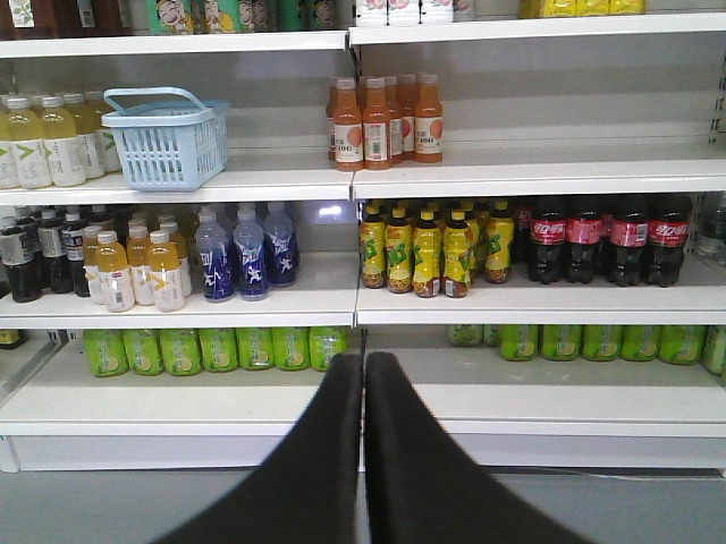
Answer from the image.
closest to cam between the spot at (196,339) and the spot at (95,193)? Answer in a sentence.
Pretty sure it's the spot at (95,193).

Which is the more distant of the spot at (427,309) and the spot at (220,331)? Answer in a sentence.
The spot at (220,331) lies farther out.

What depth would a depth sensor at the camera report for the spot at (513,45)? Tell me briefly.
About 1.38 m.

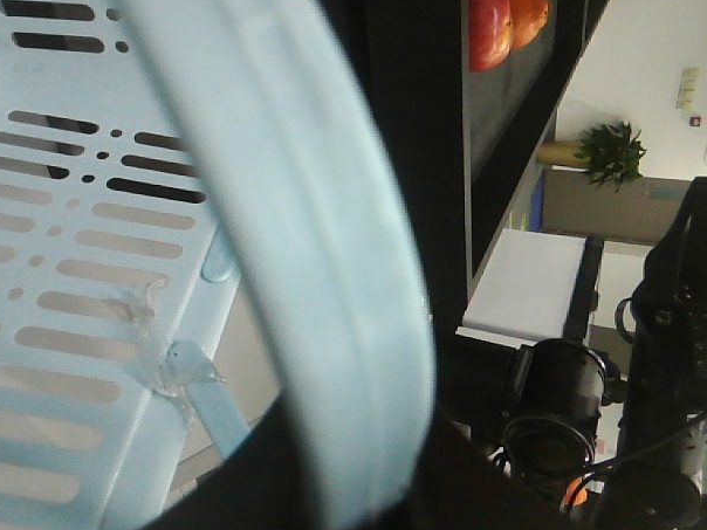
closest to cam between the spot at (174,173) and the spot at (631,516)? Answer in a sentence.
Pretty sure it's the spot at (174,173).

Which is the more distant of the spot at (274,480) and the spot at (430,98)? Answer in a sentence.
The spot at (430,98) lies farther out.

What depth would a depth sensor at the camera report for the spot at (101,370)? Tell me briefly.
About 0.21 m.

